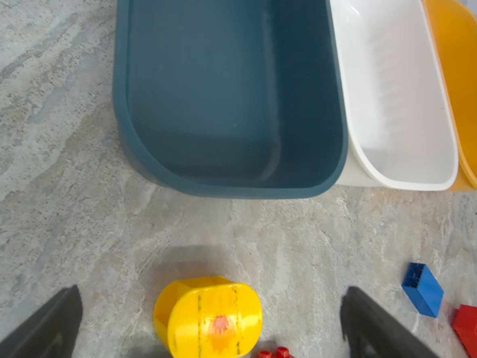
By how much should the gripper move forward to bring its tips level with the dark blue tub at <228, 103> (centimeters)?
16.3 centimeters.
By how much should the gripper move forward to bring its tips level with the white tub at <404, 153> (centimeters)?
20.6 centimeters.
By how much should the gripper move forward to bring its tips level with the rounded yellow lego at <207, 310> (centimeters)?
4.1 centimeters.
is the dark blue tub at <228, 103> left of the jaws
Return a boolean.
False
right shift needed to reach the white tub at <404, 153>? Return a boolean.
True
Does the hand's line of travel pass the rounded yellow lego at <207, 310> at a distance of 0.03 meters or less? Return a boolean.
False
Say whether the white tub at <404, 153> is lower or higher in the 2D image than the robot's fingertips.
Higher.
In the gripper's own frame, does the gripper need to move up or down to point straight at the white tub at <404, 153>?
Down.
